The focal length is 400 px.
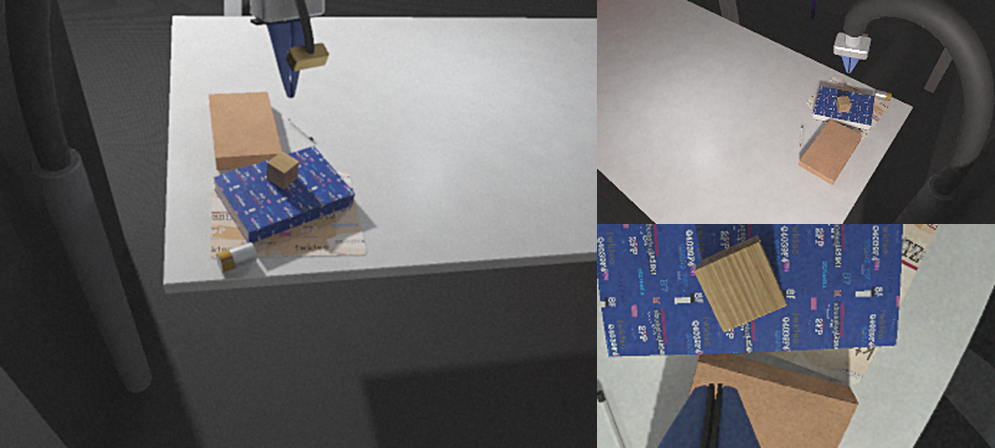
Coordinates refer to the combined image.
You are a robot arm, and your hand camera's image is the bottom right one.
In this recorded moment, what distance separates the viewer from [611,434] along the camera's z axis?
332mm

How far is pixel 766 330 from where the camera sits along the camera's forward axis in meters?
0.29

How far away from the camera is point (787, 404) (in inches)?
12.23

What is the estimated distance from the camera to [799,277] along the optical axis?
277 millimetres

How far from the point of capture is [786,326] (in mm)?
287

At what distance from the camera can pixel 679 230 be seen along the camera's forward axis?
0.839ft
